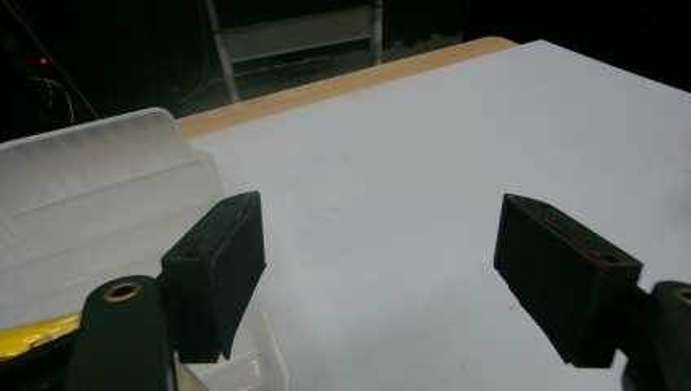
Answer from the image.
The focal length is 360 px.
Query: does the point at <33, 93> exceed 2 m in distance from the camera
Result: No.
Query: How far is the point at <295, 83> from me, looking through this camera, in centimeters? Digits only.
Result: 178.8
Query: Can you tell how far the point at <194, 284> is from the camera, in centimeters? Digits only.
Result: 6.7
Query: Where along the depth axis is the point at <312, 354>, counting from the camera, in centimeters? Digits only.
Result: 21.8
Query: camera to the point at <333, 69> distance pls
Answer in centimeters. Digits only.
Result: 188.0
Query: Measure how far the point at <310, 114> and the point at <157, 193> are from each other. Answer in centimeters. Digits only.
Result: 21.1
